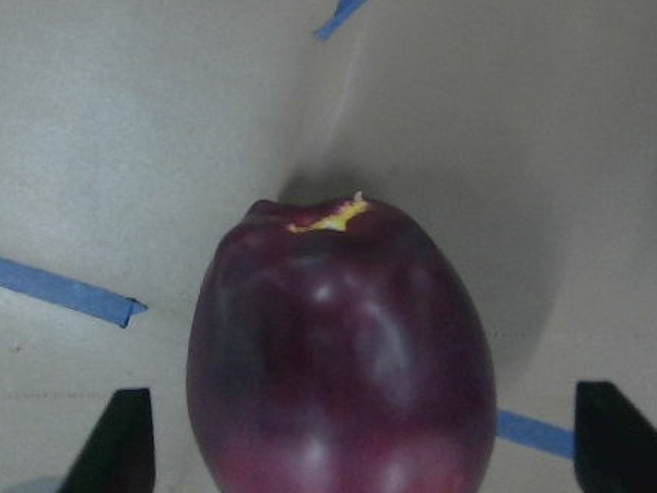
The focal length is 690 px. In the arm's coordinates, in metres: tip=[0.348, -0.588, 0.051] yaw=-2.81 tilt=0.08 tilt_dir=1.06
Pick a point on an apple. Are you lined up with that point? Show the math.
Apple: pixel (344, 366)
Where the gripper would land: (358, 399)
Error right in the image ≈ -0.003 m
Error up in the image ≈ 0.010 m
Image right, in the arm's axes = (cos(yaw), sin(yaw)) = (cos(-2.81), sin(-2.81)) = (-0.946, -0.326)
Image up, in the arm's axes = (-sin(yaw), cos(yaw)) = (0.326, -0.946)
Move = error right × image right + error up × image up = -0.003 × (-0.946, -0.326) + 0.010 × (0.326, -0.946) = (0.006, -0.008) m
New position = tip + move = (0.348, -0.588) + (0.006, -0.008) = (0.354, -0.596) m
Distance to move = √(0.006² + (-0.008)²) = 0.010 m
Lined up (within 0.02 m)? 0.010 < 0.02, so yes
